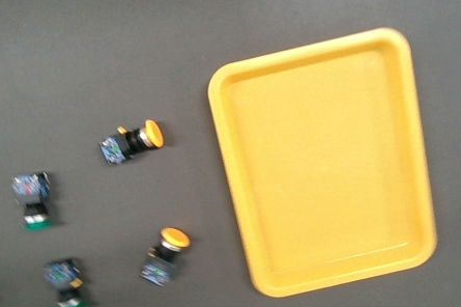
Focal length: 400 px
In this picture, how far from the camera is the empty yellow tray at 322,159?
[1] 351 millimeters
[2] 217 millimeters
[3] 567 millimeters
[3] 567 millimeters
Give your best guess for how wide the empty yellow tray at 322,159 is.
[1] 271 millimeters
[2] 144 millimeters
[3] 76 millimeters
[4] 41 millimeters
[1] 271 millimeters
